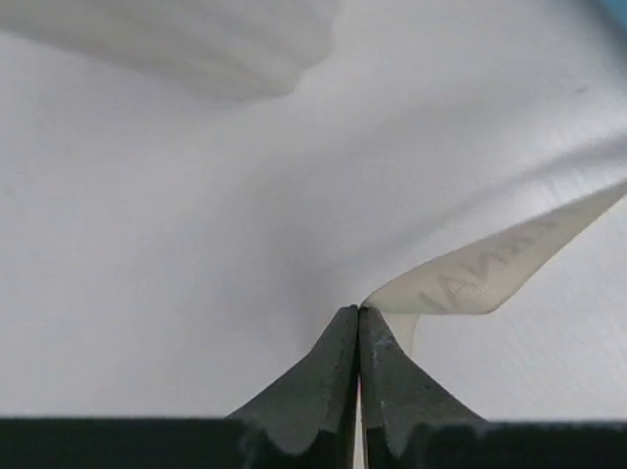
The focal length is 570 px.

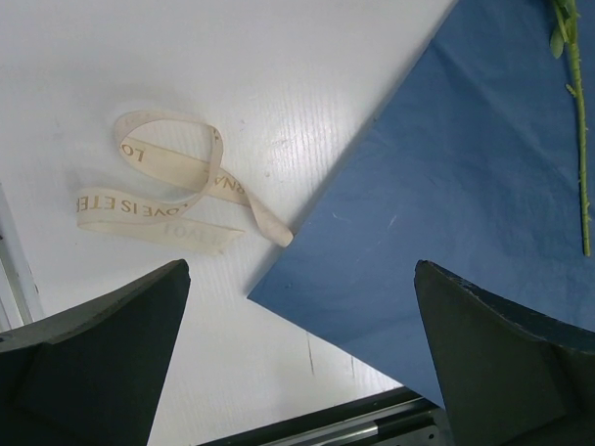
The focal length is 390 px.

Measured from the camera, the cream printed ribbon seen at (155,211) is 28.3 centimeters away.
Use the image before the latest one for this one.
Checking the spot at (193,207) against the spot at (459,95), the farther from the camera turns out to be the spot at (193,207).
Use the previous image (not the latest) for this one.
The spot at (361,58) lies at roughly 26.6 centimeters from the camera.
